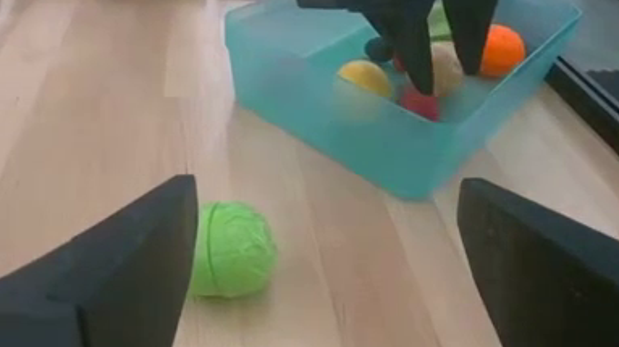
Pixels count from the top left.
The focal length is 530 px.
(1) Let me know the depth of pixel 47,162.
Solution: around 0.329 meters
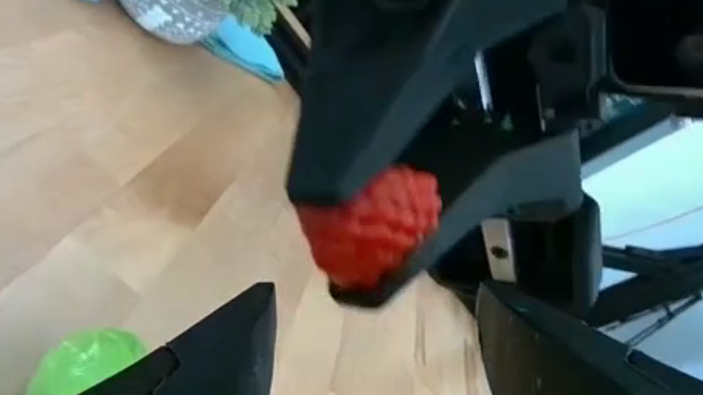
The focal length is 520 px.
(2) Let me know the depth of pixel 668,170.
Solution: around 2.751 meters
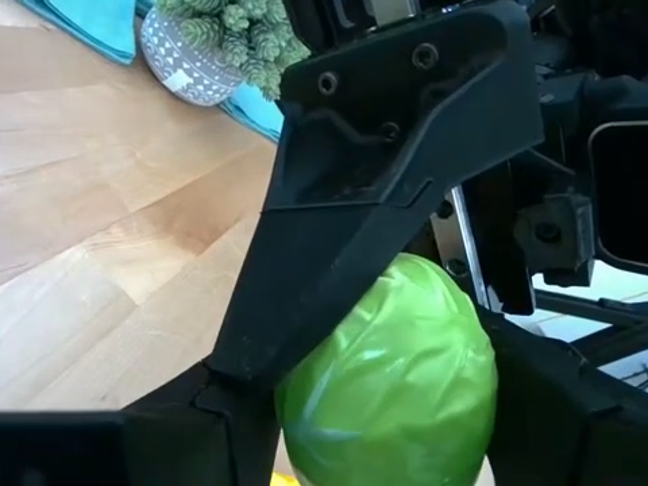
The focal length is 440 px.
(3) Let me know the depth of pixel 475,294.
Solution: around 0.136 meters
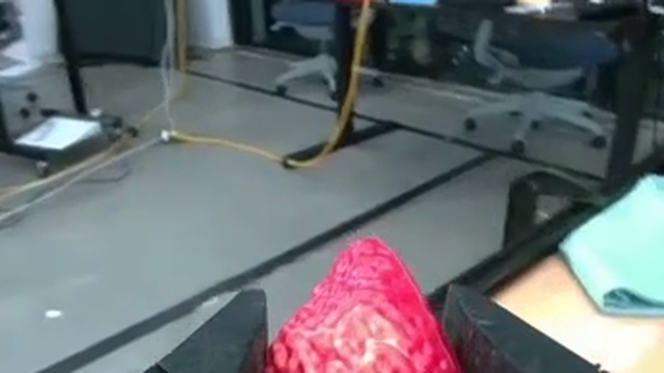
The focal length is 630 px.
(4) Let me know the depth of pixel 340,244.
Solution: around 2.256 meters
